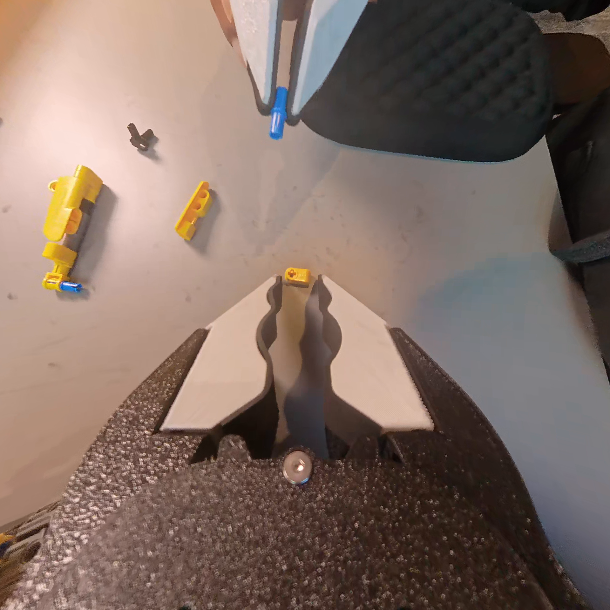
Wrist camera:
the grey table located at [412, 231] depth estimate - 16.9 centimeters
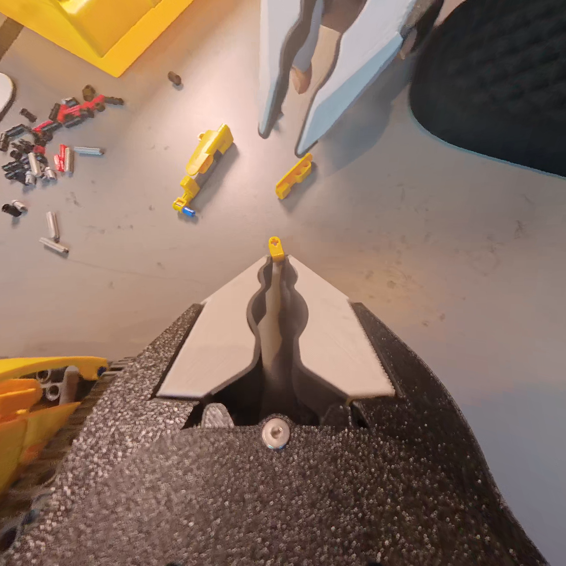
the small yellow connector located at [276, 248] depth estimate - 14.9 centimeters
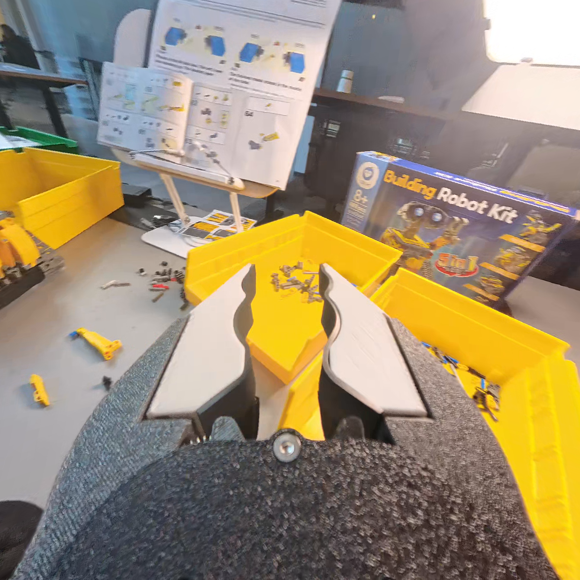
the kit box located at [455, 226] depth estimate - 38.0 centimeters
